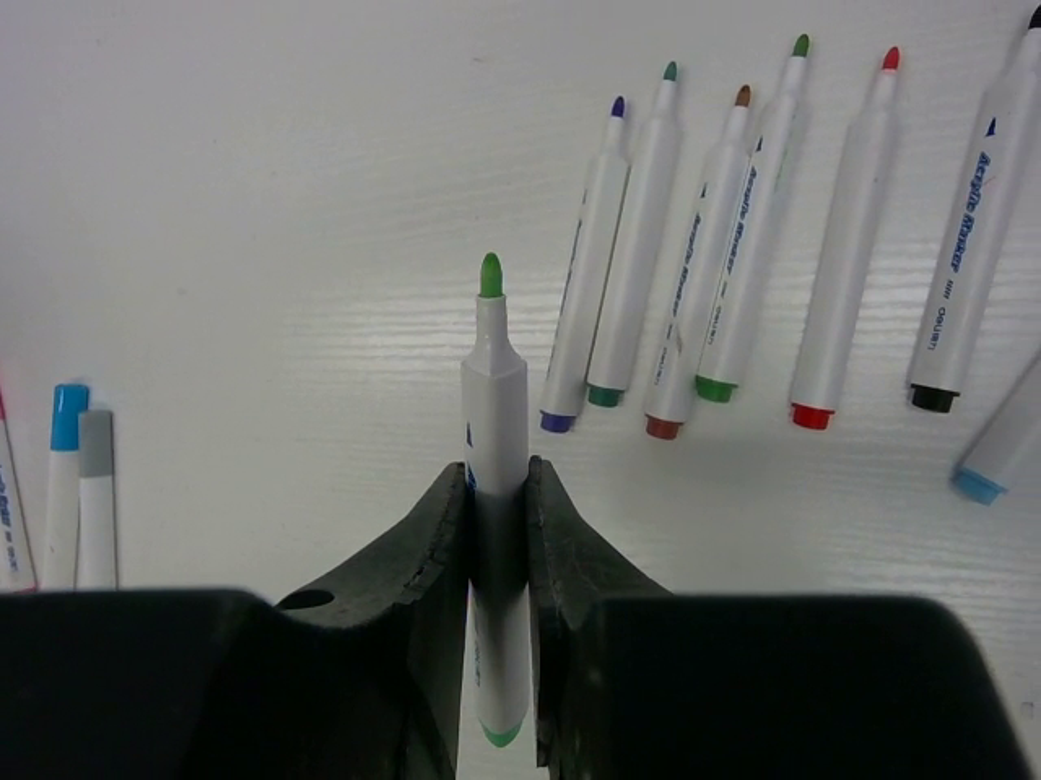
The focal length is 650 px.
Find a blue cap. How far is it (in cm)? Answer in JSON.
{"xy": [70, 397], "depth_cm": 29.1}
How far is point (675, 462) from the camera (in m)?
0.213
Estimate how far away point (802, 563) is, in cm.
20.2
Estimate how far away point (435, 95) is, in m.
0.231
